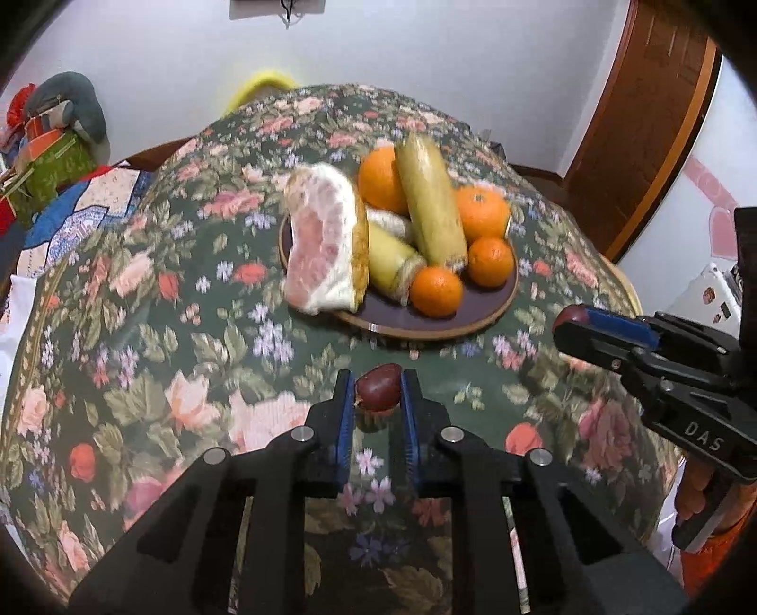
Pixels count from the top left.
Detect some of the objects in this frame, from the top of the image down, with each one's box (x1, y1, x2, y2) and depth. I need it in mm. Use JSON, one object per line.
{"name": "yellow chair", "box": [224, 70, 299, 115], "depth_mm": 949}
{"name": "sugarcane piece", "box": [395, 132, 467, 272], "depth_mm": 192}
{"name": "orange fruit", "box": [358, 146, 408, 216], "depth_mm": 228}
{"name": "orange fruit", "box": [455, 185, 510, 245], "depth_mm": 209}
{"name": "sugarcane piece", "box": [366, 205, 414, 245], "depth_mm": 222}
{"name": "purple plate", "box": [278, 216, 518, 341], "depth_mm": 195}
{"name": "sugarcane piece", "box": [368, 223, 427, 307], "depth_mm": 181}
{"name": "orange fruit", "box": [467, 237, 515, 288], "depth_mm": 194}
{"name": "orange fruit", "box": [409, 267, 463, 318], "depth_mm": 173}

